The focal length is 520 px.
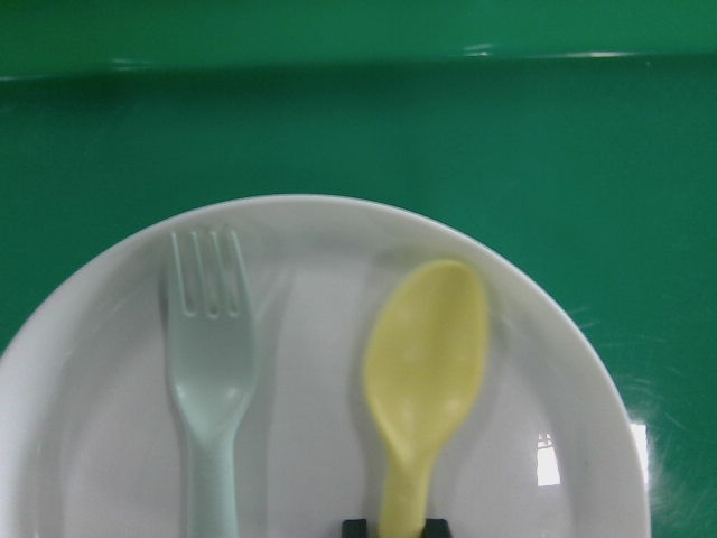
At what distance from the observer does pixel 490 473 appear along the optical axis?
6.15 inches

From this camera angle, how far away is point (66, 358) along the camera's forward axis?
149 mm

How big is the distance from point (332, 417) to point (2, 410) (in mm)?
91

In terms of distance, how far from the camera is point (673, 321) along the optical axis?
15.7cm

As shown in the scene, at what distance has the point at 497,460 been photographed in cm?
15.6

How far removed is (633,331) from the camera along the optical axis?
15.7cm

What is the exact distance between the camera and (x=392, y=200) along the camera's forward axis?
0.506 ft

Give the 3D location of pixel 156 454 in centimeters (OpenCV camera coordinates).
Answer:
(-6.0, 5.4, 15.5)

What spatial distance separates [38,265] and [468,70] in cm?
13.9

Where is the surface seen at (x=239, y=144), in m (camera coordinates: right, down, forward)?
(-0.035, -0.037, 0.152)

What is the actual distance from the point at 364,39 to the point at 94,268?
3.77 inches

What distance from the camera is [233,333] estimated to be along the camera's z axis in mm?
150

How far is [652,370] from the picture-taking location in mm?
158

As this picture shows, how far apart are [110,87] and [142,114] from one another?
1.2cm

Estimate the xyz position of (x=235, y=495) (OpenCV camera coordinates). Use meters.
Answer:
(-0.037, 0.067, 0.156)

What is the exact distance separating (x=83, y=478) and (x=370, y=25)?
6.09 inches

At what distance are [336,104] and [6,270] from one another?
10.9 cm

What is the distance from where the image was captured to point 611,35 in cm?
14.8
